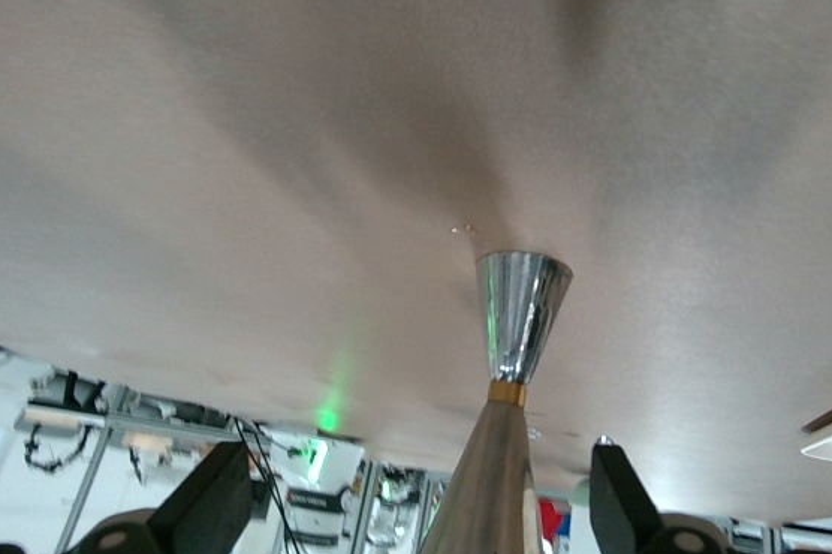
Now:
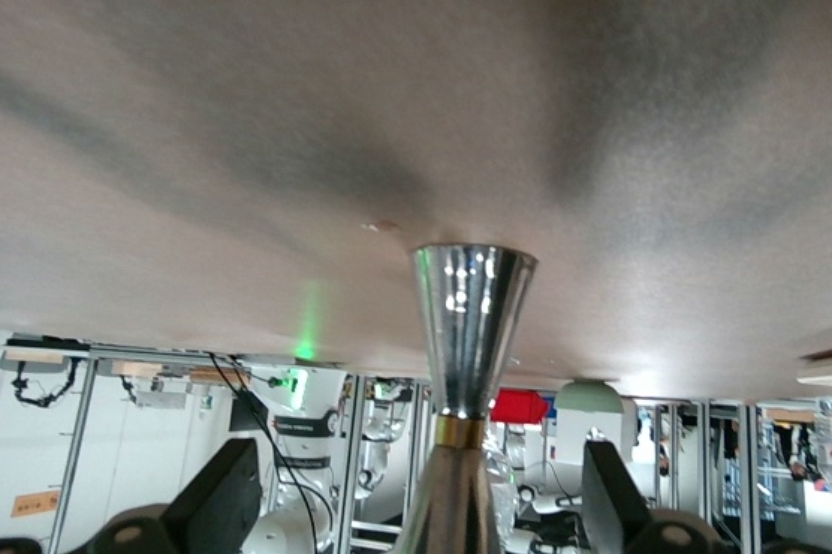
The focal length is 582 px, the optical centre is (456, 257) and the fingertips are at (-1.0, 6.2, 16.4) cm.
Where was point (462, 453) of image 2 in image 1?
[510, 408]
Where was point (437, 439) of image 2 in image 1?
[490, 396]
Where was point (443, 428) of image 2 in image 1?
[495, 388]
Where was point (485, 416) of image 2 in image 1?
[527, 384]
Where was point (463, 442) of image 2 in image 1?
[511, 400]
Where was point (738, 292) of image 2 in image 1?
[743, 314]
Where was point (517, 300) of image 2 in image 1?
[556, 301]
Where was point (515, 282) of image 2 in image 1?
[556, 285]
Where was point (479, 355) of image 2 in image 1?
[526, 334]
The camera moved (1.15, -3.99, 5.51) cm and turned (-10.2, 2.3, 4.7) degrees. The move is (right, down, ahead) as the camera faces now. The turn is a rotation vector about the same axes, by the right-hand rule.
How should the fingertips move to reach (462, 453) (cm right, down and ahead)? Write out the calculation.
Match in image 1: (510, 408)
Lens distortion: small
With the camera's turn undone = (510, 408) rotated by (10.2, -2.3, -4.7) degrees = (493, 297)
Shift in y = 297 − 453 = -156 px
Pixels from centre = 297 − 257 = 40 px
Depth = (focal length × move down − pixels from centre × move ahead) / shift = (582 × (-3.99) − 40 × 5.51) / (-156) = (-2322.18 − 220.4) / (-156) = -2542.58 / (-156) = 16.3 cm
Right of the camera = (x − centre x) × depth / focal length = (462 − 456) × 16.3 / 582 = 0.2 cm
Down from the camera = (y − centre y) × depth / focal length = (453 − 257) × 16.3 / 582 = 5.5 cm
From the fingertips = (right, down, depth) − fingertips = (0.2, 5.5, 16.3) − (-1.0, 6.2, 16.4) = (1.2, -0.7, -0.1) cm
Between the fingers? yes
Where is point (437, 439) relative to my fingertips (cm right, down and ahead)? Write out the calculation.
Match in image 1: (490, 396)
Lens distortion: small
With the camera's turn undone = (490, 396) rotated by (10.2, -2.3, -4.7) degrees = (473, 288)
Shift in y = 288 − 439 = -151 px
Pixels from centre = 288 − 257 = 31 px
Depth = (focal length × move down − pixels from centre × move ahead) / shift = (582 × (-3.99) − 31 × 5.51) / (-151) = (-2322.18 − 170.81) / (-151) = -2492.99 / (-151) = 16.5 cm
Right of the camera = (x − centre x) × depth / focal length = (437 − 456) × 16.5 / 582 = -0.5 cm
Down from the camera = (y − centre y) × depth / focal length = (439 − 257) × 16.5 / 582 = 5.2 cm
From the fingertips = (right, down, depth) − fingertips = (-0.5, 5.2, 16.5) − (-1.0, 6.2, 16.4) = (0.5, -1.0, 0.1) cm
Between the fingers? maybe
